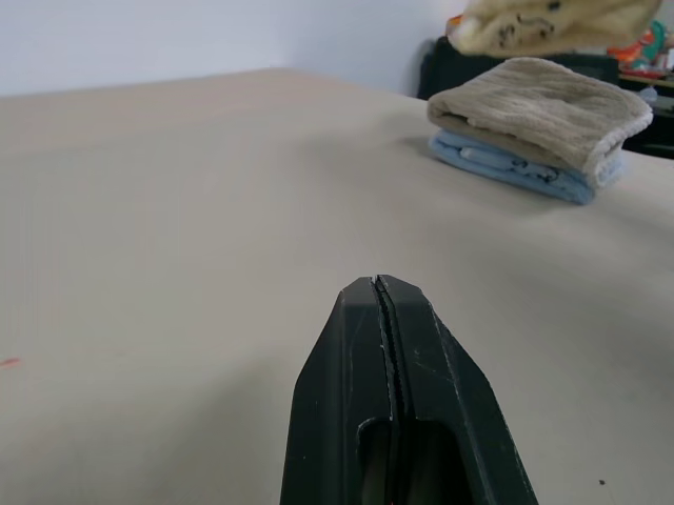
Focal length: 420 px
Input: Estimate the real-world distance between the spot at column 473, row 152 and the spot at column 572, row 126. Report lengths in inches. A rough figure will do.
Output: approximately 4 inches
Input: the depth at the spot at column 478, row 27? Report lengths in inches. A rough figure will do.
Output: approximately 15 inches
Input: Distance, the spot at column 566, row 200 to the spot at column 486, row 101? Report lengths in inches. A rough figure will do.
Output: approximately 5 inches
